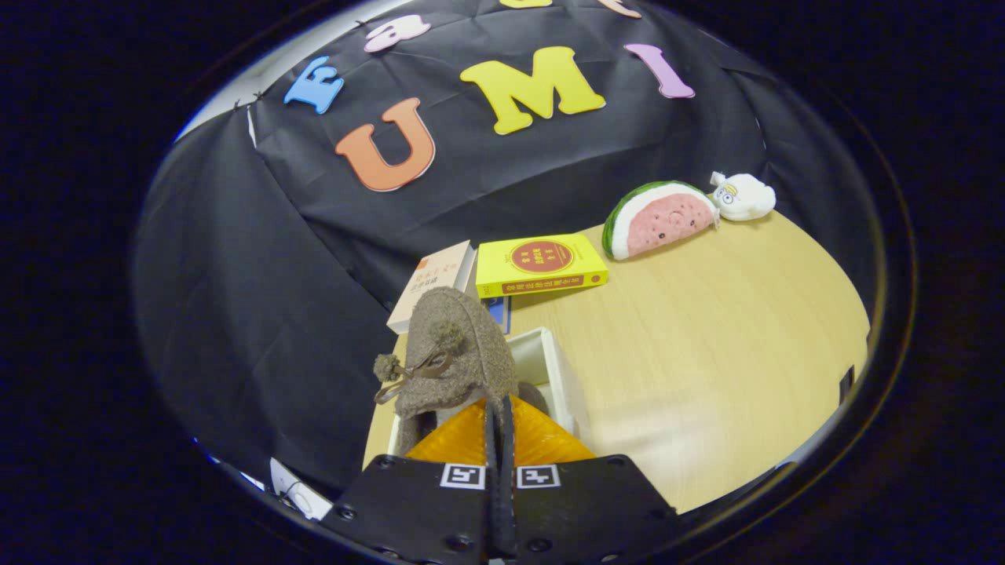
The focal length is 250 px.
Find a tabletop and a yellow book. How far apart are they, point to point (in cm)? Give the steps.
Tabletop: pixel (706, 362), depth ~ 27.6 cm
Yellow book: pixel (542, 264), depth ~ 52.1 cm
Difference across the image ~ 29.2 cm
Depth difference = 52.1 - 27.6 = 24.5 cm
Distance = sqrt(difference across the image**2 + depth difference**2) = sqrt(29.2**2 + 24.5**2) = 38.1 cm
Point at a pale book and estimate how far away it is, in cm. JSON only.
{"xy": [433, 281], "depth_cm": 58.3}
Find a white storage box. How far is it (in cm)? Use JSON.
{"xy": [549, 363], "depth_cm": 24.2}
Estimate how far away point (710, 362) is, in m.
0.271
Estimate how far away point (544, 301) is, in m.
0.536
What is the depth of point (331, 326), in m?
0.740
